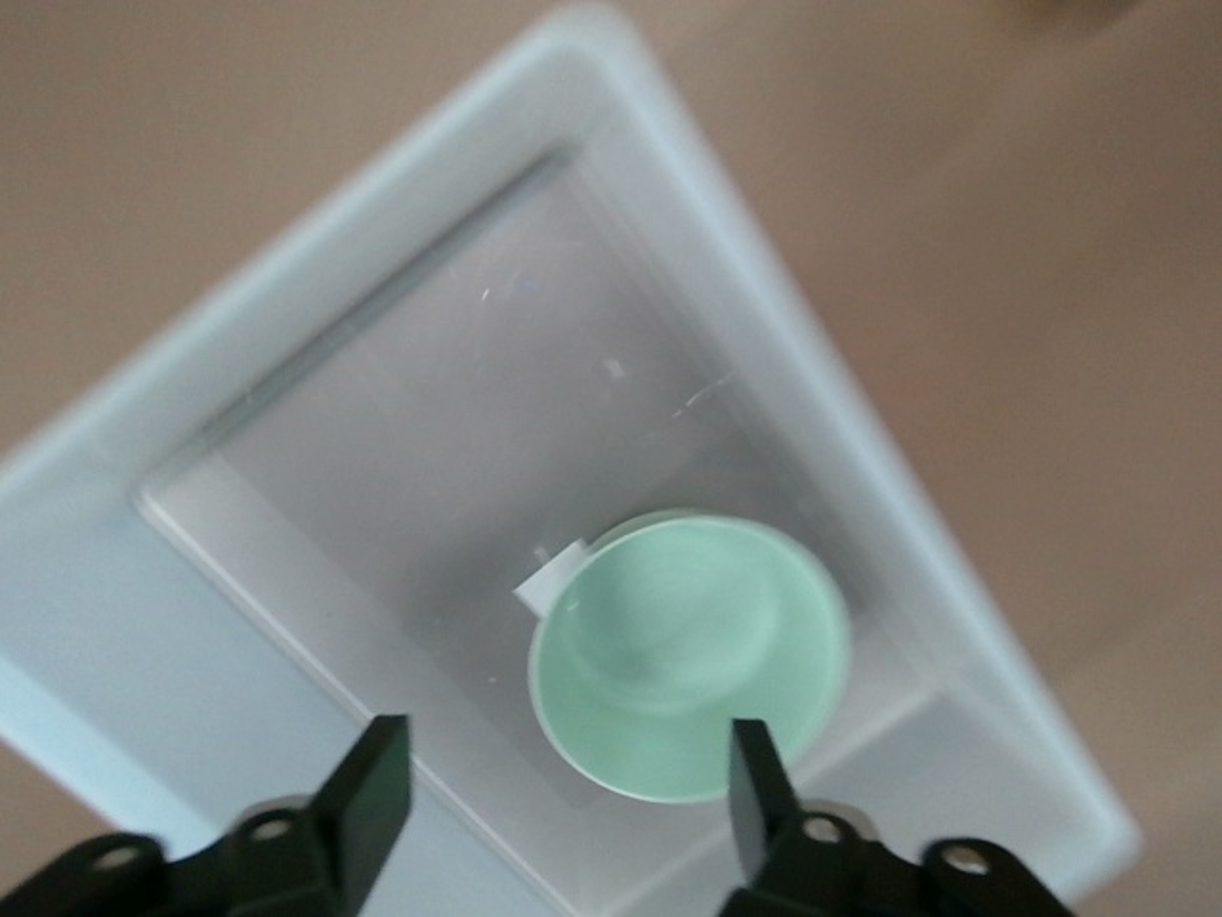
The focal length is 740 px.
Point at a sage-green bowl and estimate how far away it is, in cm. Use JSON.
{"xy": [688, 654], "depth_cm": 32.2}
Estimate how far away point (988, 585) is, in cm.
33.1
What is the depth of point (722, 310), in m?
0.25
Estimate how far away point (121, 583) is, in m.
0.26
